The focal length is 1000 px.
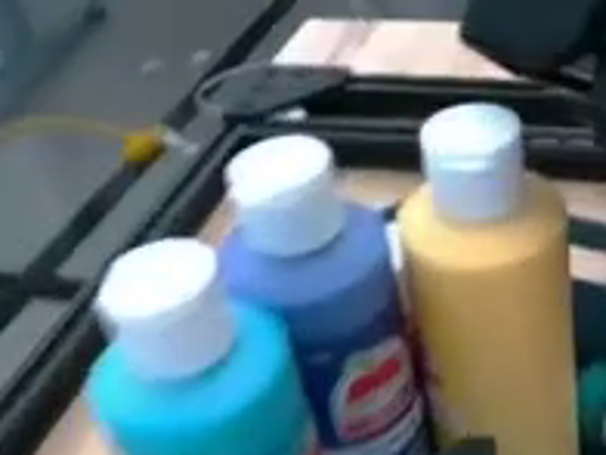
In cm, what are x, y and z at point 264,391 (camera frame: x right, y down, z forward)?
(-0.8, 4.0, 25.1)

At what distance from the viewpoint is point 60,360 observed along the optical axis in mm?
478

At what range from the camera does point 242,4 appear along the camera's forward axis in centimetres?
303.2

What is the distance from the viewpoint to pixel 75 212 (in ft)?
7.470

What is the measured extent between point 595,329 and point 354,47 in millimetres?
370

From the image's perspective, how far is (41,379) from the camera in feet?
1.540

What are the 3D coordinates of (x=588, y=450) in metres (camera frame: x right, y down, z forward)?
(0.108, 0.085, 0.364)

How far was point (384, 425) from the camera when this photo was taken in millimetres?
305

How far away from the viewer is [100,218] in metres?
2.248

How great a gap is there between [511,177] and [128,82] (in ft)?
8.379

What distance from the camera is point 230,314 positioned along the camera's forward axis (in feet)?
0.844

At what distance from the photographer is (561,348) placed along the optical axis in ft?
0.982

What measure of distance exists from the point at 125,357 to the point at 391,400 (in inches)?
3.41

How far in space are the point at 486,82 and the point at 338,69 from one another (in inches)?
3.77

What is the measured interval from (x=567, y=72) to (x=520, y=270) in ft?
0.183

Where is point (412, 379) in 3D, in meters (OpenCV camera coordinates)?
(0.035, 0.048, 0.314)

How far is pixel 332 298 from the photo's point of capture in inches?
10.97
